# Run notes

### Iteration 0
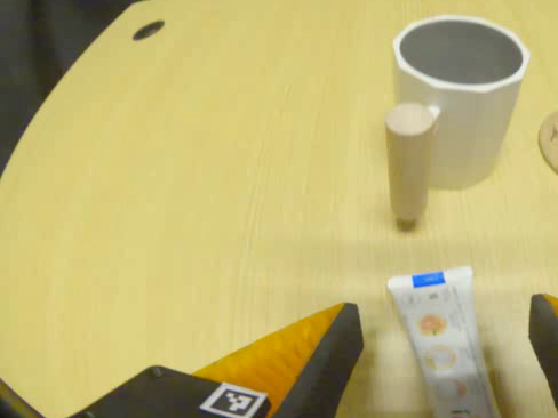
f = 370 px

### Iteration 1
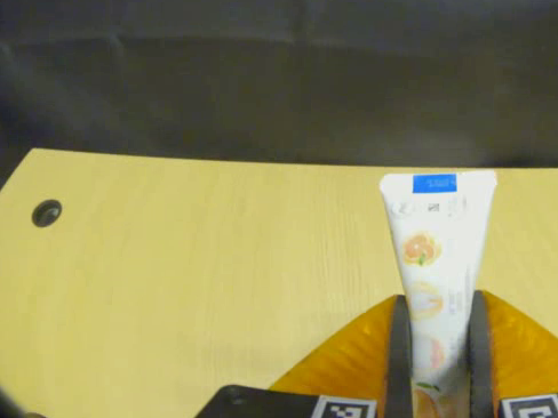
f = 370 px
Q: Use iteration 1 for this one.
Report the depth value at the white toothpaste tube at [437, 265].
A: roughly 11.2 cm
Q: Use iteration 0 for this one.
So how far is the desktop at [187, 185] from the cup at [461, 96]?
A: roughly 23.4 cm
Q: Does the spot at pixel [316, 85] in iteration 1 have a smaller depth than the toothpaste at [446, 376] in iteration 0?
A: no
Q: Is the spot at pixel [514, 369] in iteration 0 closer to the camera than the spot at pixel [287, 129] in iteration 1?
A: yes
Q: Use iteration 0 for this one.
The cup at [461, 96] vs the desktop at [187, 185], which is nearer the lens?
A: the cup
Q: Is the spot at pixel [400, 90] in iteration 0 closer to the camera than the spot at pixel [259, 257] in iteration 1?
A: yes
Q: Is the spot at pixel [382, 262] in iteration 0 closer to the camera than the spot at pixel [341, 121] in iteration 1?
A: yes
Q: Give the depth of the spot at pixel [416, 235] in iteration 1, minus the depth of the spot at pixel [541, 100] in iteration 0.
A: -13.5 cm
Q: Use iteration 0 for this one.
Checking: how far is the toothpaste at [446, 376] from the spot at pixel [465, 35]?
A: roughly 25.3 cm
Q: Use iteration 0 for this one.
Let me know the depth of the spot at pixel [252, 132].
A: roughly 32.3 cm
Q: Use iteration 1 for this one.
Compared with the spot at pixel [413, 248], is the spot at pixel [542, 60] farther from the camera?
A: yes
